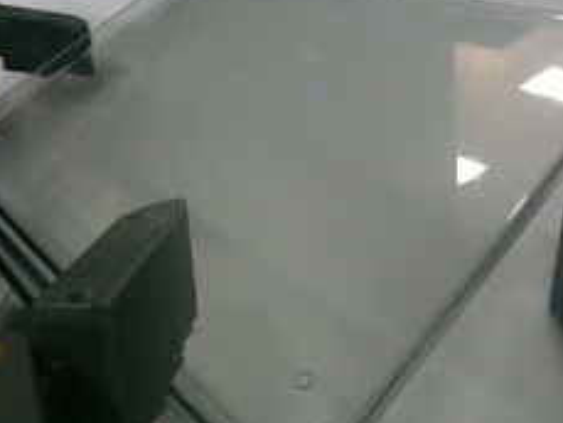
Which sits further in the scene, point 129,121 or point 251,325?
point 129,121

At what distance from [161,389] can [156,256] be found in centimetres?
2.0

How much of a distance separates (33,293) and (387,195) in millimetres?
81

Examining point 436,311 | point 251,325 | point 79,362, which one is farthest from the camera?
point 251,325

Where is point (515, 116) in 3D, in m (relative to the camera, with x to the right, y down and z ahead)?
(0.055, -0.022, 0.122)

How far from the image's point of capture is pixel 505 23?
134 millimetres

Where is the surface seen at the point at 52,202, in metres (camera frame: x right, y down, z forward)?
(-0.087, -0.003, 0.216)

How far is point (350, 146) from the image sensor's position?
14.6cm

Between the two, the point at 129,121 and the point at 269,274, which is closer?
the point at 269,274

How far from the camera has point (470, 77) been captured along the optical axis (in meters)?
0.13

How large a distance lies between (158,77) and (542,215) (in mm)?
156

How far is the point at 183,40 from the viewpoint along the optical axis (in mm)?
216

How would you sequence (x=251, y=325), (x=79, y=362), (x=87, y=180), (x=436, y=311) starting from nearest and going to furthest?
1. (x=79, y=362)
2. (x=436, y=311)
3. (x=251, y=325)
4. (x=87, y=180)

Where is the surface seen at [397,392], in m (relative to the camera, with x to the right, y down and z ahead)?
(0.024, 0.038, 0.109)

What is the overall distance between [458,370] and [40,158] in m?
0.20

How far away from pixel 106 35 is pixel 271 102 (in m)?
0.12

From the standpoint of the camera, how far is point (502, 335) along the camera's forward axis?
0.10m

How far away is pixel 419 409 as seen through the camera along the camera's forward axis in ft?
0.35

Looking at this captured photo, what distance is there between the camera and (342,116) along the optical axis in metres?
0.15

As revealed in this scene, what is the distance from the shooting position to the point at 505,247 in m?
0.11

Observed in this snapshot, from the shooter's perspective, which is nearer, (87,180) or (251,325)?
(251,325)

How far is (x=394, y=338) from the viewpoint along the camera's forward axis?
0.12 metres

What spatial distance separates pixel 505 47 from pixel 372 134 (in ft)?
0.13
